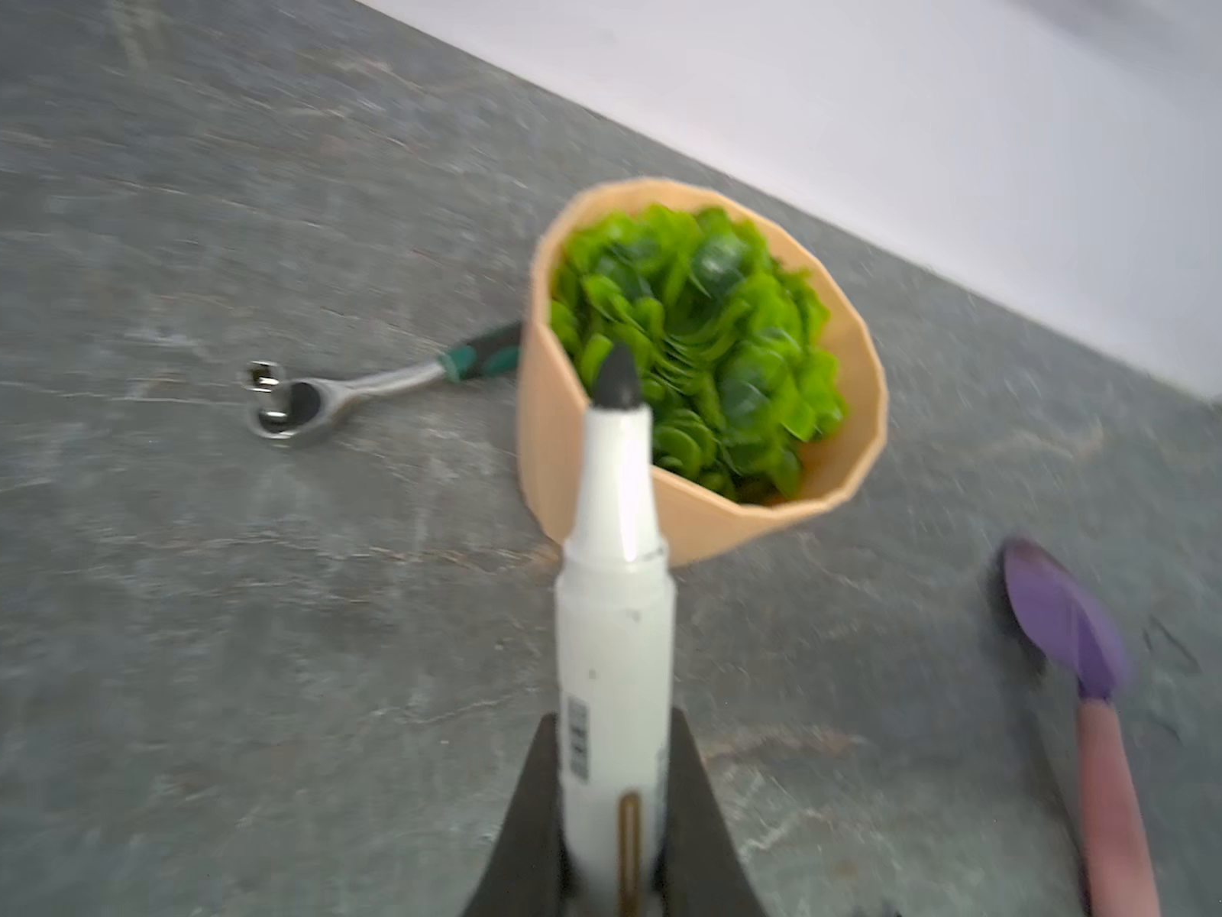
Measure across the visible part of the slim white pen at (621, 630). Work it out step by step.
True size ≈ 1.3 cm
Edges: (556, 630), (674, 630)
Size in pixels = 674 - 556 = 118 px
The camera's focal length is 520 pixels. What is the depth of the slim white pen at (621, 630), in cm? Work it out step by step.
Distance = focal length × true size / size in pixels = 520 × 1.3 / 118 = 5.7 cm
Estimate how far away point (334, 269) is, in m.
0.29
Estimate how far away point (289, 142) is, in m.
0.32
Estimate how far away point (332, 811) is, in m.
0.19
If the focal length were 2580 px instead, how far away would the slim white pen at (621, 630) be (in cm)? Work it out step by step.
Distance = focal length × true size / size in pixels = 2580 × 1.3 / 118 = 28.4 cm
